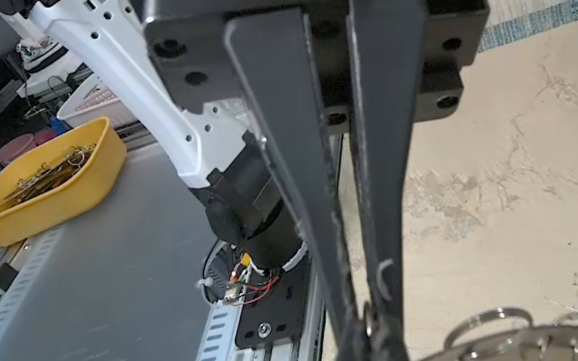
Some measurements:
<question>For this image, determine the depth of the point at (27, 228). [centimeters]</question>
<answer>Approximately 86.9 centimetres</answer>
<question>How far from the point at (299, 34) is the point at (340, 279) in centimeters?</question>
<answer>Approximately 5.4 centimetres</answer>
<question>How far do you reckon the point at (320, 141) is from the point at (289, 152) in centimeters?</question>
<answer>Approximately 0.7 centimetres</answer>
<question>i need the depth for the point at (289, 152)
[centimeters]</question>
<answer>Approximately 11.5 centimetres</answer>
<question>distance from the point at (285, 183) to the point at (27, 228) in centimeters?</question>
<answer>Approximately 85.2 centimetres</answer>
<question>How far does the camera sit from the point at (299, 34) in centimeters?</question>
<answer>Approximately 11.8 centimetres</answer>
